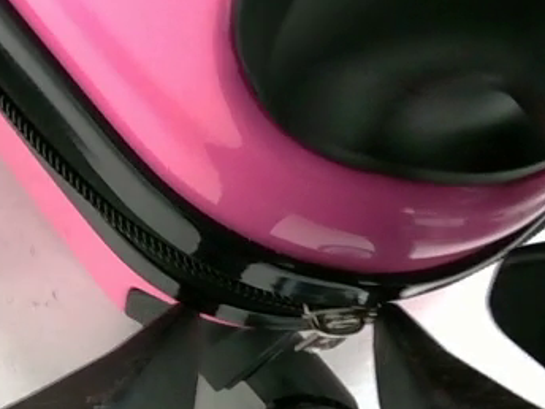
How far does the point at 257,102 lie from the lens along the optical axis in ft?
0.323

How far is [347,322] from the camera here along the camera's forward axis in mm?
127

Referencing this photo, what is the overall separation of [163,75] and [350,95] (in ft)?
0.105

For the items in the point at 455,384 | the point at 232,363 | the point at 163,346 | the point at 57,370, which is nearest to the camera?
the point at 455,384

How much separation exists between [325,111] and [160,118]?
30 millimetres

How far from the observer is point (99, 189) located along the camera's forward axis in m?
0.118

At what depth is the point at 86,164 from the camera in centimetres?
11.7

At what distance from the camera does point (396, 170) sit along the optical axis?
9.6cm

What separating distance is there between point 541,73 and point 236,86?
0.046 metres

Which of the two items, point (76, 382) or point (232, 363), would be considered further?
point (232, 363)

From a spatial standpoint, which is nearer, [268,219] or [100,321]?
[268,219]

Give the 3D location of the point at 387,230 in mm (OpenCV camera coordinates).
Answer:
(20, 5, 106)

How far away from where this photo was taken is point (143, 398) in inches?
3.76

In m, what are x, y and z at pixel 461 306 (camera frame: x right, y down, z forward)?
(0.087, 0.047, 0.276)

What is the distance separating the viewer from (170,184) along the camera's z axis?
0.109 metres

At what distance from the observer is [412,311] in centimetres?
26.8

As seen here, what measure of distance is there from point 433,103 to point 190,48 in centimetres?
3.8

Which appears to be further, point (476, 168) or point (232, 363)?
point (232, 363)

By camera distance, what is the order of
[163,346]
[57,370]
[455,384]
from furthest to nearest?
[57,370]
[163,346]
[455,384]

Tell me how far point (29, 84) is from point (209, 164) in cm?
3.8

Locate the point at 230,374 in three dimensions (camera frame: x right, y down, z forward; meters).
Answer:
(-0.012, 0.048, 0.174)

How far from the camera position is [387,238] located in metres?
0.107

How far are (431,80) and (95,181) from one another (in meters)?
0.067
